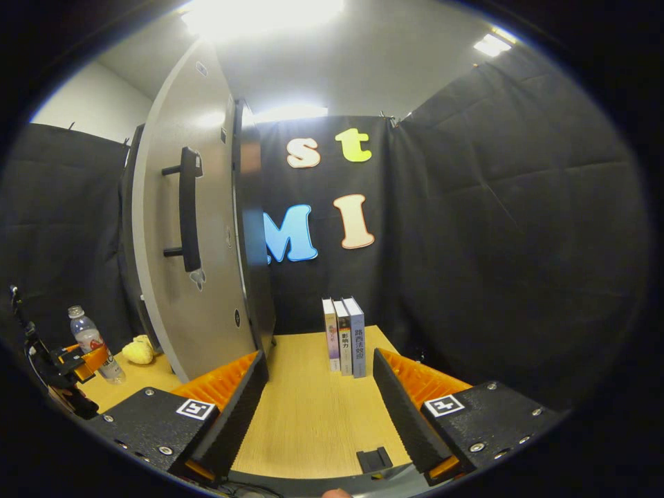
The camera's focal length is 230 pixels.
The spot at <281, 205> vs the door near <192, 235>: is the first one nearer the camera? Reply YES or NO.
NO
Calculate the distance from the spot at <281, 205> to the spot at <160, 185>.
0.884 m
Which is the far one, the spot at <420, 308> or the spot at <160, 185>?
The spot at <420, 308>
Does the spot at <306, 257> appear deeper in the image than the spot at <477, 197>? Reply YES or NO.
YES
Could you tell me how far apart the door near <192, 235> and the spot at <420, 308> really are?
0.970 m
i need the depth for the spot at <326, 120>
1.121 m
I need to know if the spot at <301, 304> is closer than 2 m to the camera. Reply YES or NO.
YES
